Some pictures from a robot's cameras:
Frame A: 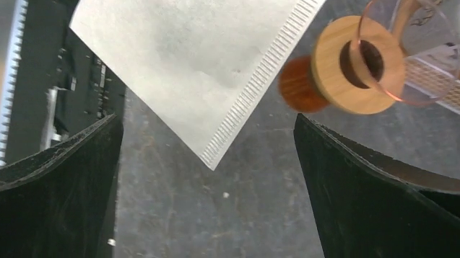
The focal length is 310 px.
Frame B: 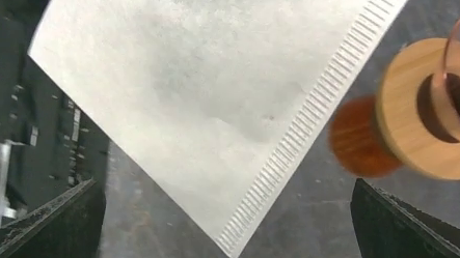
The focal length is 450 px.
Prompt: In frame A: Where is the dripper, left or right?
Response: right

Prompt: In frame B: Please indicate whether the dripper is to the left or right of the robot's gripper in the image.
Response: right

